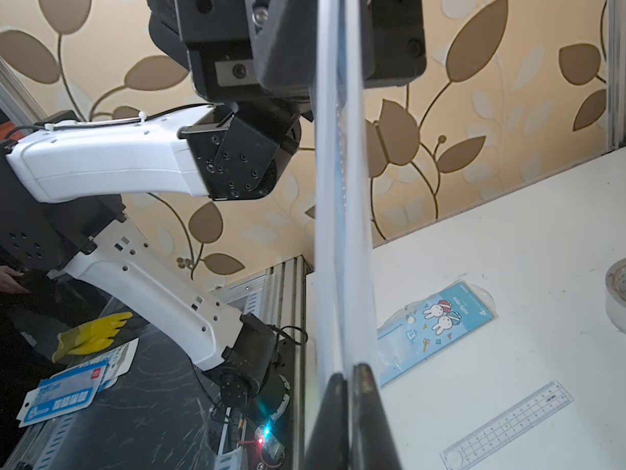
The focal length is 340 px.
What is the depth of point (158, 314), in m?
0.39
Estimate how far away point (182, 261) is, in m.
0.81
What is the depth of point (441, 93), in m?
0.67
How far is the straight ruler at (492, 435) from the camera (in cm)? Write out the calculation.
Actual span ≈ 15.9 cm
Edge pixels: (446, 466), (564, 389)
Span in the image = sqrt((564 - 446)^2 + (466 - 389)^2) = 141 px
Depth = focal length * actual span / span in the image = 340 * 15.9 / 141 = 38.3 cm
